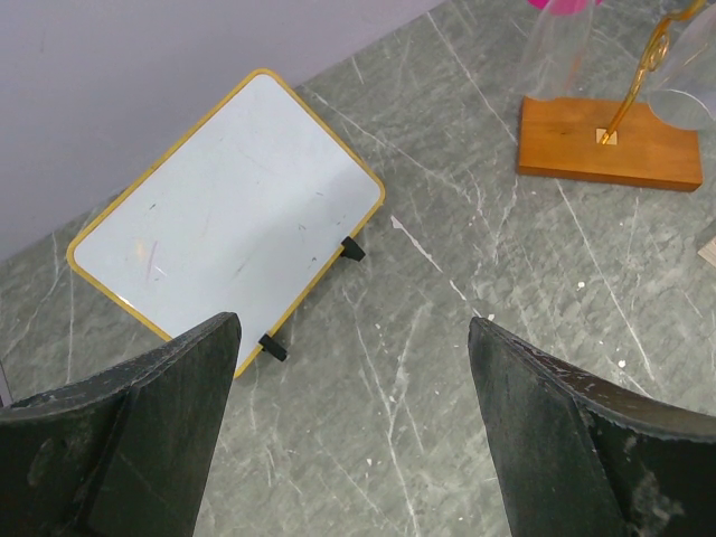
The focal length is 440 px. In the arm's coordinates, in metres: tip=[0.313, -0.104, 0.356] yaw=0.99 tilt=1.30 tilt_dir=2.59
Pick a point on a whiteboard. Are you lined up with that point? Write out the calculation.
Whiteboard: at (232, 226)
Where the gripper would land if lowered straight down: (396, 425)
Gap right in the picture ≈ -0.167 m
Gap up in the picture ≈ 0.196 m
Picture right, in the arm's axes = (cos(yaw), sin(yaw)) = (cos(0.99), sin(0.99)) = (0.549, 0.836)
Picture up, in the arm's axes = (-sin(yaw), cos(yaw)) = (-0.836, 0.549)
Move = gap right × picture right + gap up × picture up = -0.167 × (0.549, 0.836) + 0.196 × (-0.836, 0.549) = (-0.256, -0.032) m
New position = tip + move = (0.313, -0.104) + (-0.256, -0.032) = (0.057, -0.136) m
Length of the move = √((-0.256)² + (-0.032)²) = 0.258 m
Lined up (within 0.02 m)? 0.258 ≥ 0.02, so no
